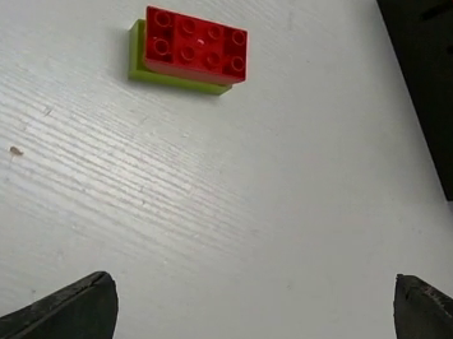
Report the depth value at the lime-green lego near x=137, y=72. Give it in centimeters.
Maybe 30.2 centimeters.
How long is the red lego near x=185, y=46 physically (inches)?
It measures roughly 2.4 inches.
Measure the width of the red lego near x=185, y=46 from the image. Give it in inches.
1.4 inches
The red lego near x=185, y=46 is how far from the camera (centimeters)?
The depth is 28.8 centimeters.
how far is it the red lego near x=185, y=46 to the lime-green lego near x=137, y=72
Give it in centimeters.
That's roughly 3.6 centimeters.
